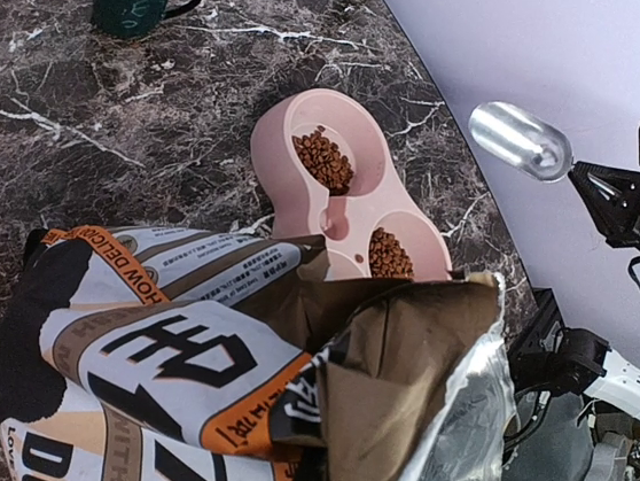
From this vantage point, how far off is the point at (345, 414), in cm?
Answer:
6.6
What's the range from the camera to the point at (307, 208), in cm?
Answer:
36.8
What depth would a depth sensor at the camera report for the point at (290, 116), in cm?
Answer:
38.3
